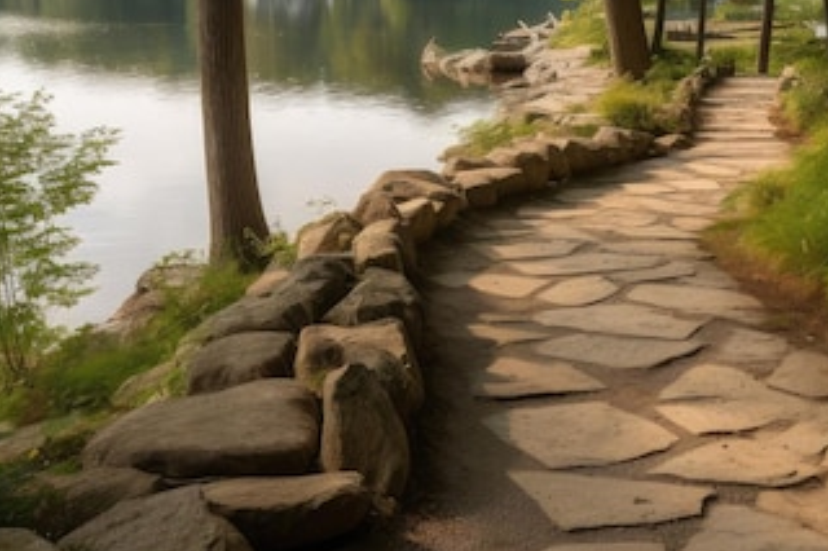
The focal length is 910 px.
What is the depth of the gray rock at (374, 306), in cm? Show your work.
Edges: (325, 315), (423, 328)
True size ≈ 38.2 cm
Size in the image = sqrt((423 - 325)^2 + (328 - 315)^2) = 99 px
Distance from the camera = focal length * true size / size in the image = 910 * 38.2 / 99 = 351.1 cm
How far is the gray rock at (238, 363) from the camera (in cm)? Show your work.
Edges: (181, 371), (296, 348)
True size ≈ 38.6 cm
Size in the image = sqrt((296 - 181)^2 + (371 - 348)^2) = 117 px
Distance from the camera = focal length * true size / size in the image = 910 * 38.6 / 117 = 300.2 cm
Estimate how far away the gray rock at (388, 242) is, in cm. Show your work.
Edges: (351, 246), (414, 246)
True size ≈ 29.2 cm
Size in the image = 414 - 351 = 63 px
Distance from the camera = focal length * true size / size in the image = 910 * 29.2 / 63 = 421.8 cm
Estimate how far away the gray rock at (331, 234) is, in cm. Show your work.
Edges: (296, 238), (359, 230)
True size ≈ 33.1 cm
Size in the image = sqrt((359 - 296)^2 + (238 - 230)^2) = 64 px
Distance from the camera = focal length * true size / size in the image = 910 * 33.1 / 64 = 470.6 cm
